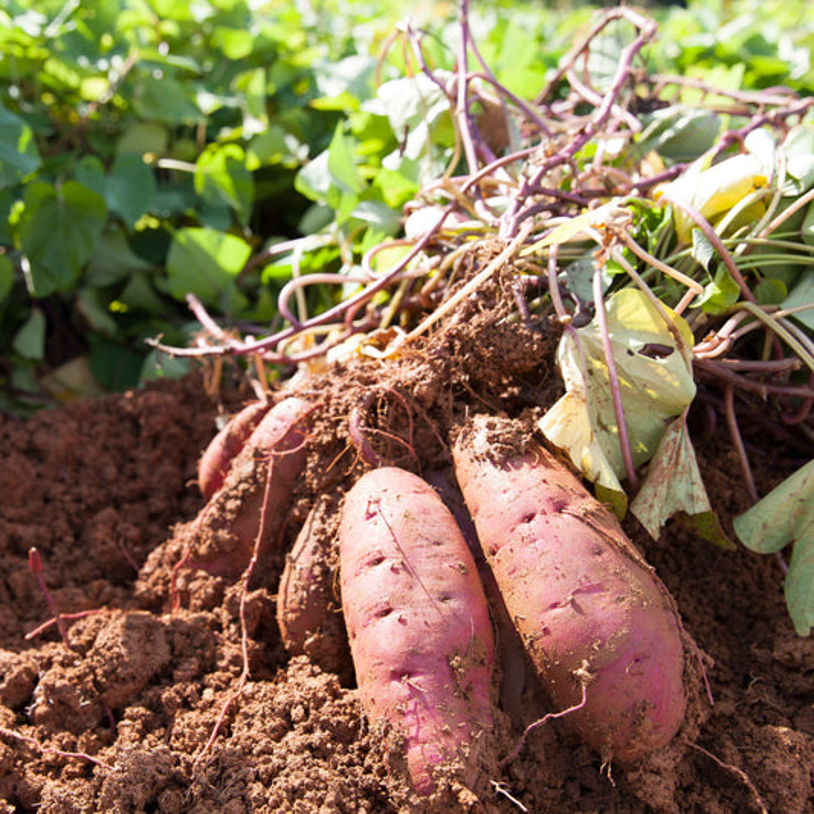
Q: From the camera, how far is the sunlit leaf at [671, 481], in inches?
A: 21.3 inches
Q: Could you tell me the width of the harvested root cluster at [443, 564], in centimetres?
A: 25.7 centimetres
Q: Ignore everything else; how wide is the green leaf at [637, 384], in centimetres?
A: 8.7 centimetres
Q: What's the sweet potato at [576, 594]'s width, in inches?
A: 2.5 inches
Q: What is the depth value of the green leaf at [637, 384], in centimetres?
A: 54.7 centimetres
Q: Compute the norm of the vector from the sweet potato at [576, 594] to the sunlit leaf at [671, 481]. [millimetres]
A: 80 millimetres
